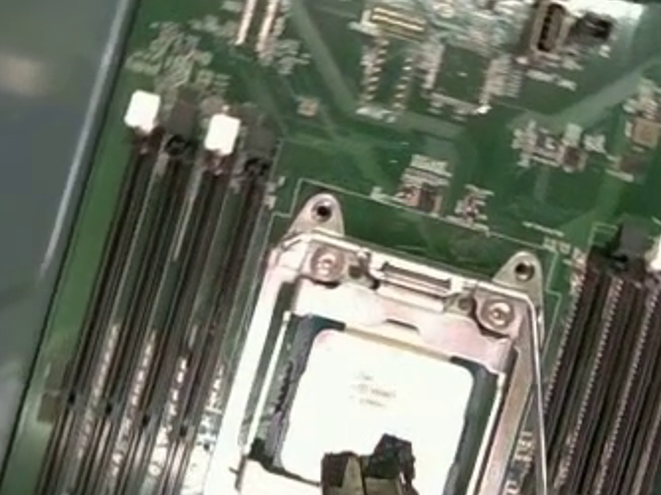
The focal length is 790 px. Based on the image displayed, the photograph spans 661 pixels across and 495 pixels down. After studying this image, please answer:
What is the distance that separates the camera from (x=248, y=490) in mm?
212

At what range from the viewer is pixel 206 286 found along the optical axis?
211mm

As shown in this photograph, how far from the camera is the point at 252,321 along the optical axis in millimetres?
212

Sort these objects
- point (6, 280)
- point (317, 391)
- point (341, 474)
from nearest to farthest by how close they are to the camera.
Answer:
point (341, 474), point (6, 280), point (317, 391)

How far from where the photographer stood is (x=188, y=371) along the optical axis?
212mm

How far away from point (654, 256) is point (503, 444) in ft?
0.21

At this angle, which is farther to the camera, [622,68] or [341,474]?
[622,68]

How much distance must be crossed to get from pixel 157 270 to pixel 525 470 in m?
0.11

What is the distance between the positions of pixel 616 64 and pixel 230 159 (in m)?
0.11

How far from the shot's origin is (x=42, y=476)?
214mm

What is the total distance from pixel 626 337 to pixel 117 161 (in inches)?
5.64

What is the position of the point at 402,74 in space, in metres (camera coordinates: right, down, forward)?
(0.020, -0.047, 0.210)

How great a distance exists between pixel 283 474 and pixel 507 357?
0.218ft

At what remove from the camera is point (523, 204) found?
8.40 inches

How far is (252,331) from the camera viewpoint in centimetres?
21.2

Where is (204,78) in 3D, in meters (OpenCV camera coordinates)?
(-0.034, -0.046, 0.209)

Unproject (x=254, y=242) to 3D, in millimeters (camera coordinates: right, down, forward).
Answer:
(-20, -2, 211)

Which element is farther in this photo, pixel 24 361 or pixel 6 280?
pixel 24 361

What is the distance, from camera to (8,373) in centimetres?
20.5

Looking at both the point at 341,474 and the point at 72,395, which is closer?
the point at 341,474

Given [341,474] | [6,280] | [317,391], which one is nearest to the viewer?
[341,474]

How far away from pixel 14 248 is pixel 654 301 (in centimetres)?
16.3

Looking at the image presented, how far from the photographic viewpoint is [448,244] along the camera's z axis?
0.701ft
